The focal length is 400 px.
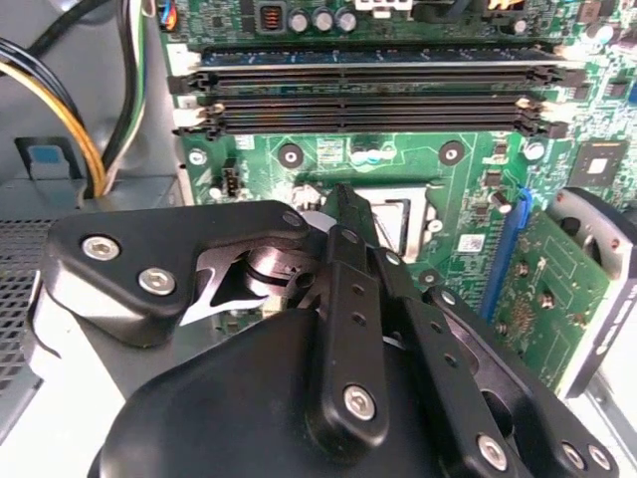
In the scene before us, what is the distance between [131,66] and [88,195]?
61mm

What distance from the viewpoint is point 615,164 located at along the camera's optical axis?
185 millimetres

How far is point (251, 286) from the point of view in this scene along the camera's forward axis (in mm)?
114

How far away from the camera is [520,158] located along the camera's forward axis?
0.19 meters

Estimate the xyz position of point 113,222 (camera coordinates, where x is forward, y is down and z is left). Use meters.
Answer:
(0.081, -0.003, 0.042)

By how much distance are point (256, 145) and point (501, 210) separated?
11.9 cm

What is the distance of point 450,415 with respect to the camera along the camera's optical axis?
71mm

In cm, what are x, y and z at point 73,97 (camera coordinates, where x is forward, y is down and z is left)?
(17.8, -6.3, 11.1)

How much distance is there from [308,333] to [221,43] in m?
0.13

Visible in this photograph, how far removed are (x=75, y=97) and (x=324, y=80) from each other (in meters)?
0.12

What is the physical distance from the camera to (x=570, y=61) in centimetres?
13.5

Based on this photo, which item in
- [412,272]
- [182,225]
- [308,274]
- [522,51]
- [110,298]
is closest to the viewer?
[110,298]

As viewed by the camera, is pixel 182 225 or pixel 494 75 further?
pixel 494 75

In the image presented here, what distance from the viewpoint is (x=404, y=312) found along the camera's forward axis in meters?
0.10

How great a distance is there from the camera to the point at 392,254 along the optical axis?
0.13m

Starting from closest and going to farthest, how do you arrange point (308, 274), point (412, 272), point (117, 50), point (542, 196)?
point (308, 274), point (117, 50), point (542, 196), point (412, 272)

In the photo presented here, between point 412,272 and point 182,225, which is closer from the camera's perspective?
point 182,225

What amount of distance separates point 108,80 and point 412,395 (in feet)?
0.59

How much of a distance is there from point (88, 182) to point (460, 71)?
0.542 ft

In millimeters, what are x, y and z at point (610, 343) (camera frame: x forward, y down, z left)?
(155, 43, -116)

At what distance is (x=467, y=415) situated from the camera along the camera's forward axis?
0.07 m

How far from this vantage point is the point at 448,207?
0.20 meters

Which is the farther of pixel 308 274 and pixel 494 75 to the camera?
pixel 494 75
